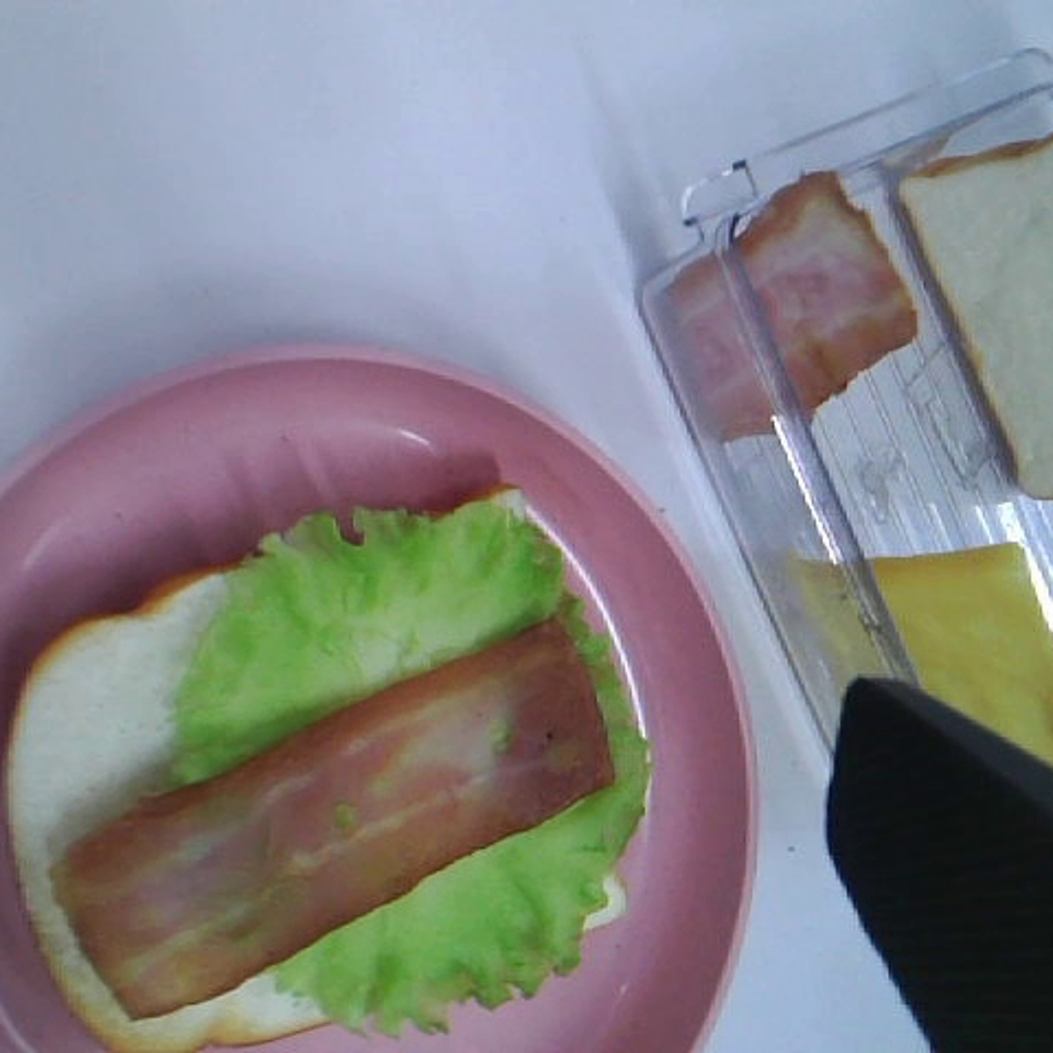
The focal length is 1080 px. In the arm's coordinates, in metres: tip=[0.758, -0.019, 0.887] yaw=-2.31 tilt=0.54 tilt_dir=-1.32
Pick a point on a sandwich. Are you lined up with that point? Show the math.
Sandwich: at (238, 882)
Spot straight below the gripper: (212, 666)
Error right in the image ≈ 0.006 m
Error up in the image ≈ -0.044 m
Image right, in the arm's axes = (cos(yaw), sin(yaw)) = (cos(-2.31), sin(-2.31)) = (-0.674, -0.739)
Image up, in the arm's axes = (-sin(yaw), cos(yaw)) = (0.739, -0.674)
Move = error right · image right + error up · image up = 0.006 · (-0.674, -0.739) + (-0.044) · (0.739, -0.674) = (-0.037, 0.025) m
Goal = tip + move = (0.758, -0.019) + (-0.037, 0.025) = (0.721, 0.006) m
Distance to move = √((-0.037)² + 0.025²) = 0.045 m
Lined up (within 0.02 m)? 0.045 ≥ 0.02, so no
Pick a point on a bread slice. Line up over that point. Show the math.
Bread slice: at (1008, 220)
Spot straight below the gripper: (212, 666)
Error right in the image ≈ 0.223 m
Error up in the image ≈ 0.123 m
Image right, in the arm's axes = (cos(yaw), sin(yaw)) = (cos(-2.31), sin(-2.31)) = (-0.674, -0.739)
Image up, in the arm's axes = (-sin(yaw), cos(yaw)) = (0.739, -0.674)
Move = error right · image right + error up · image up = 0.223 · (-0.674, -0.739) + 0.123 · (0.739, -0.674) = (-0.059, -0.248) m
Goal = tip + move = (0.758, -0.019) + (-0.059, -0.248) = (0.699, -0.267) m
Distance to move = √((-0.059)² + (-0.248)²) = 0.255 m
Lined up already (within 0.02 m)? 0.255 ≥ 0.02, so no
